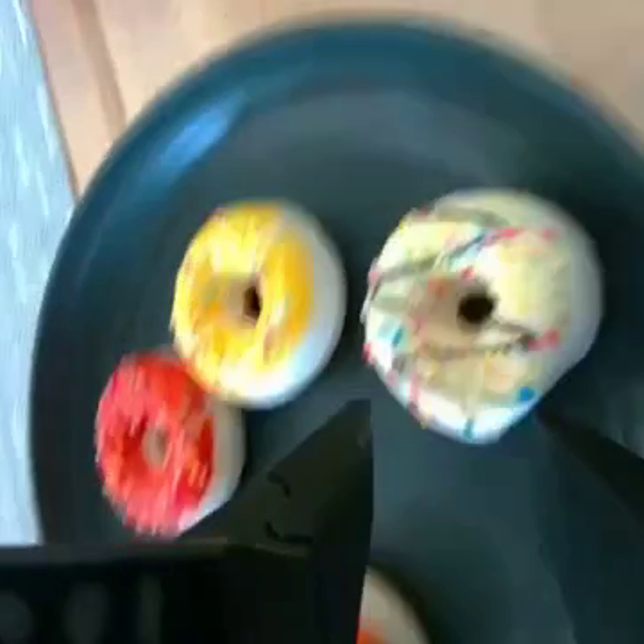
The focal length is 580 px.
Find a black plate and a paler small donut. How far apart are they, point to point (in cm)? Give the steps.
Black plate: pixel (356, 117), depth: about 16.2 cm
Paler small donut: pixel (258, 301), depth: about 17.0 cm
Offset across the image: about 5.9 cm
Depth offset = 17.0 - 16.2 = 0.8 cm
Straight-line distance = sqrt(offset across the image^2 + depth offset^2) = sqrt(5.9^2 + 0.8^2) = 6.0 cm
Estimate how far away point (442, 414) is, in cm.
13.3
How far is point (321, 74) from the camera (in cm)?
16.2
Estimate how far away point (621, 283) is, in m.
0.129
